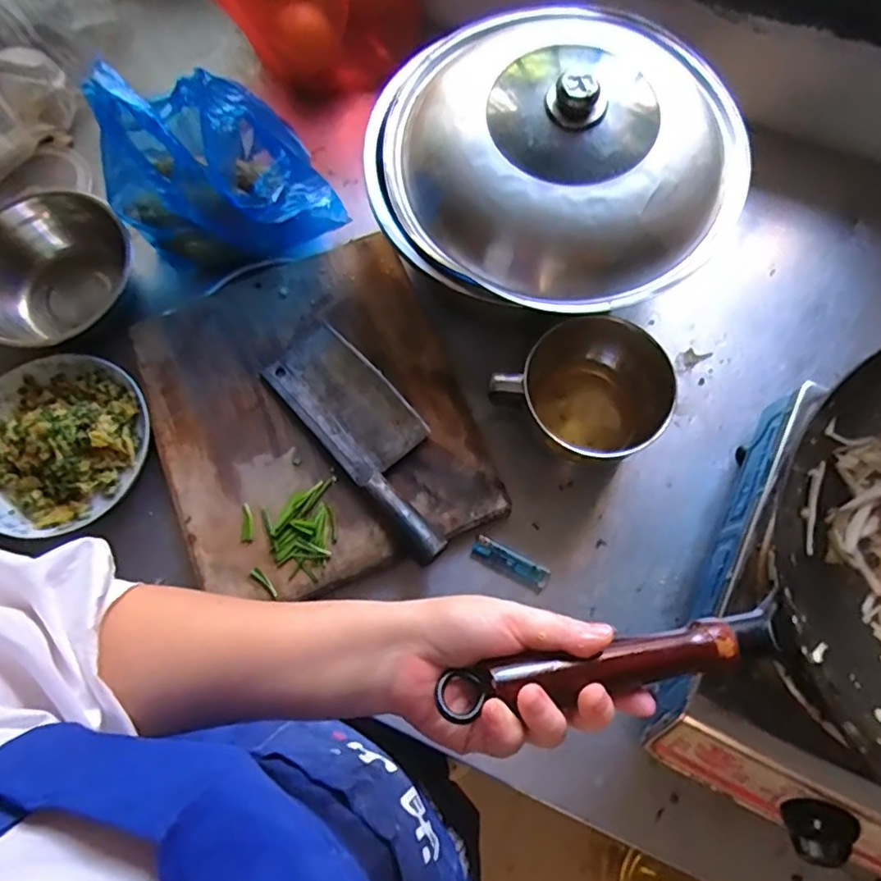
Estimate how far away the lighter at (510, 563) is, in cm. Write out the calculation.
Endpoints: (474, 543), (546, 583)
True span ≈ 8.4 cm
Span in pixels = √((546 - 474)² + (583 - 543)²) = 82 px
Focal length ≈ 610 px
Distance from the camera = focal length × true span / span in pixels = 610 × 8.4 / 82 = 62.5 cm
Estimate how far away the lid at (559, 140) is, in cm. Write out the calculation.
Endpoints: (363, 156), (752, 156)
True span ≈ 37.0 cm
Span in pixels = 752 - 363 = 389 px
Distance from the camera = focal length × true span / span in pixels = 610 × 37.0 / 389 = 58.0 cm
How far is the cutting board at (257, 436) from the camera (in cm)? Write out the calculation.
Endpoints: (247, 279), (367, 572)
True span ≈ 33.2 cm
Span in pixels = √((367 - 247)² + (572 - 279)²) = 317 px
Distance from the camera = focal length × true span / span in pixels = 610 × 33.2 / 317 = 63.9 cm
